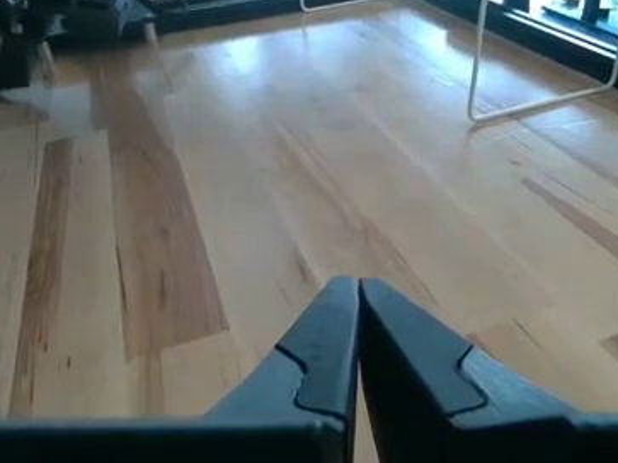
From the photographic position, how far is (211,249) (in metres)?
0.284

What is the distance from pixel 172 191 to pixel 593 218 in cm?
23.3

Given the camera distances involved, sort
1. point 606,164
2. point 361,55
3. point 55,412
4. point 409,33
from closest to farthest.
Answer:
point 55,412
point 606,164
point 361,55
point 409,33

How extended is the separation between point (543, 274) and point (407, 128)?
0.158 meters

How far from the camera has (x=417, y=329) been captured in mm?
82

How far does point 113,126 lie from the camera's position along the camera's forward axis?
0.409 meters

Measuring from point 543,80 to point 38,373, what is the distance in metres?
0.396

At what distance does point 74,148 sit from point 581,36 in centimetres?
40.2

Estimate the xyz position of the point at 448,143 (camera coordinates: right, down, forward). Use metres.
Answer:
(0.090, -0.057, 0.357)

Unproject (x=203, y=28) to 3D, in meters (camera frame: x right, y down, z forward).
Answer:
(-0.115, -0.223, 0.597)

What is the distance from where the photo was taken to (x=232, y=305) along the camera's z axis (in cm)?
25.1

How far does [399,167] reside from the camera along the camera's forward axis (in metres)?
0.338

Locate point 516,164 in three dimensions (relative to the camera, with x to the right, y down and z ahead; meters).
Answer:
(0.124, -0.041, 0.331)

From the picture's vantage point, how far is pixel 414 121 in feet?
1.264

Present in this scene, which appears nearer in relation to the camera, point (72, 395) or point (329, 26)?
point (72, 395)

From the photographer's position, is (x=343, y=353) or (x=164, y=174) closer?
(x=343, y=353)

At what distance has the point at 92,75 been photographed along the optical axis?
0.500 meters

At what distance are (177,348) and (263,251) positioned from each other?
0.228 ft

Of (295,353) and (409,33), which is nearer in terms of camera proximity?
(295,353)

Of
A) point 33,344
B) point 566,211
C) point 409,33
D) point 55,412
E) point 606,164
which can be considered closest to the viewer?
point 55,412

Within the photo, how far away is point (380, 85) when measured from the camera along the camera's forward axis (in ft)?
1.441

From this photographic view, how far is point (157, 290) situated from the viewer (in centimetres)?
26.3

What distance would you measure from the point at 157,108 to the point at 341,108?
0.145 metres
